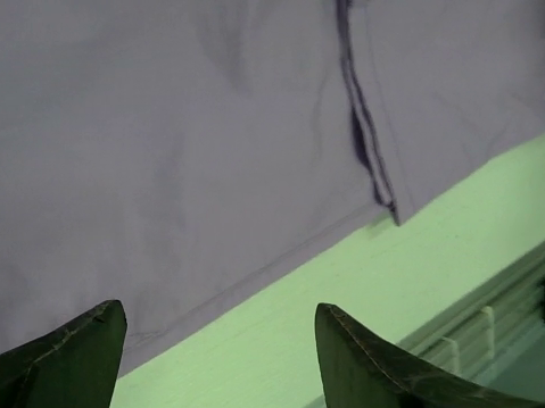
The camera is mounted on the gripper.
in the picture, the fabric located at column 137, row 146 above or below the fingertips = above
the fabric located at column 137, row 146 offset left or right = 0.046 metres to the left
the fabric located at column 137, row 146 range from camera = 0.234 metres
